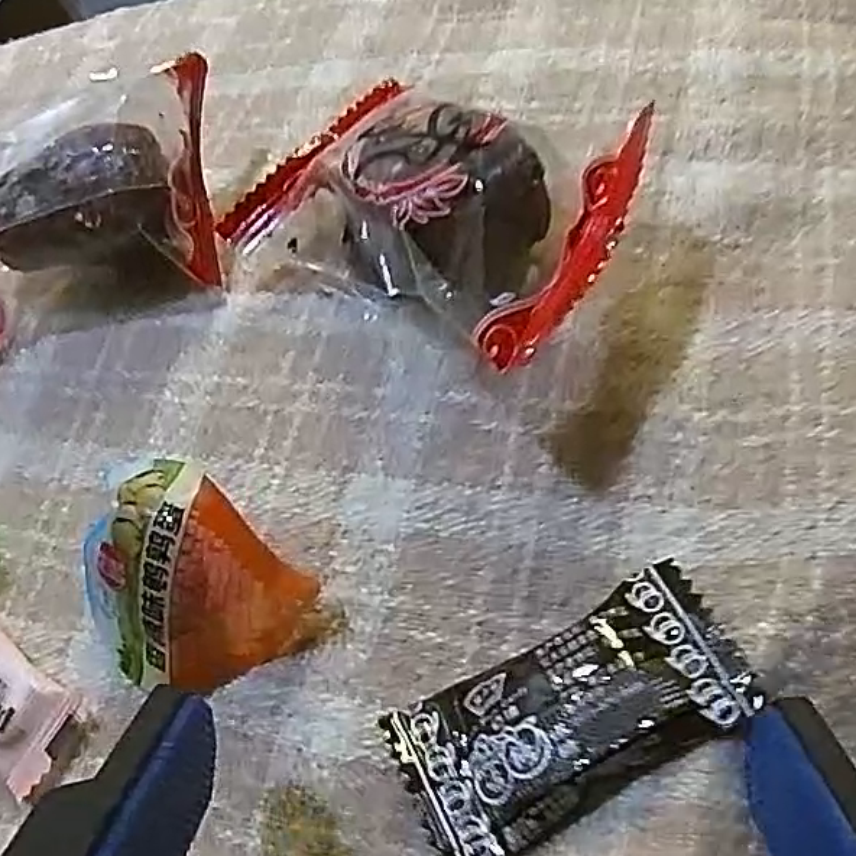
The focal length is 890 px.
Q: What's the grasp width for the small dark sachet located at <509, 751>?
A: about 2.4 centimeters
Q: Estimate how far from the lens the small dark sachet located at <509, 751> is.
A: about 12.4 centimeters
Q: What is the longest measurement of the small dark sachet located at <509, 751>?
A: about 5.1 centimeters
